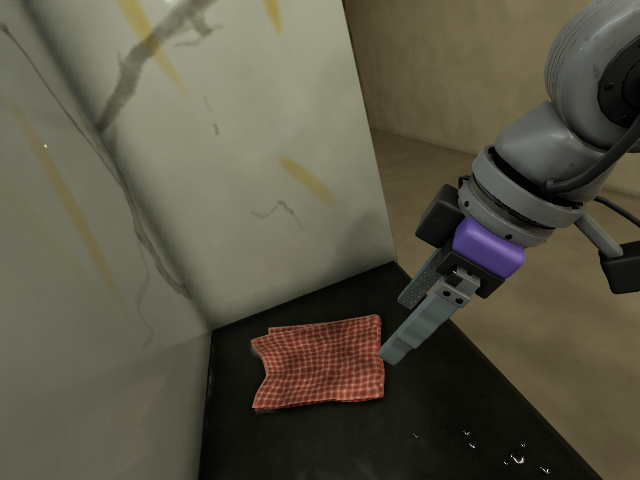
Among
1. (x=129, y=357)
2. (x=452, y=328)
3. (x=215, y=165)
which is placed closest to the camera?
(x=129, y=357)

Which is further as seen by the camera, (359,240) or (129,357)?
(359,240)

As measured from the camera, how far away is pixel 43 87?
33.5 centimetres

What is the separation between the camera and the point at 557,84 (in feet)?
0.56

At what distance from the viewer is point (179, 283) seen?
501 millimetres

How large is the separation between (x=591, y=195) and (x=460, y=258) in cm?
7.5

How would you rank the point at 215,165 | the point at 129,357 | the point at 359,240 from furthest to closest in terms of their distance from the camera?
the point at 359,240 > the point at 215,165 > the point at 129,357

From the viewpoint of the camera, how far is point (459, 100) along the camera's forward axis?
3413mm

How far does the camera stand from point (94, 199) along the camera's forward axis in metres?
0.35

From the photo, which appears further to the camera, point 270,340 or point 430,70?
point 430,70

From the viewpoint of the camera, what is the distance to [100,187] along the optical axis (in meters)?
0.37

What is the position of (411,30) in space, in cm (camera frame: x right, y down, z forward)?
(101.7, -232.9, 378.6)

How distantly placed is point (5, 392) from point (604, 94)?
335mm

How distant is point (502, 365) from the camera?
1360 mm

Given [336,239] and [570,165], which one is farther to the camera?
[336,239]

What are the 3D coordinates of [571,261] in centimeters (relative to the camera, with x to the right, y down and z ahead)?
(129.7, 11.1, 175.7)

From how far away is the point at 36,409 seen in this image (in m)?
0.20

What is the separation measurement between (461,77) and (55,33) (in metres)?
3.57

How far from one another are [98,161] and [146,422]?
0.937ft

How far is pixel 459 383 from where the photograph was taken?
0.36 metres

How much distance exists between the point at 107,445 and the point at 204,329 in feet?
0.95

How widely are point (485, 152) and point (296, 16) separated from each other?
0.33 metres

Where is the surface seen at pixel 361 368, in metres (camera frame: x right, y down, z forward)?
(0.050, 0.154, 0.408)
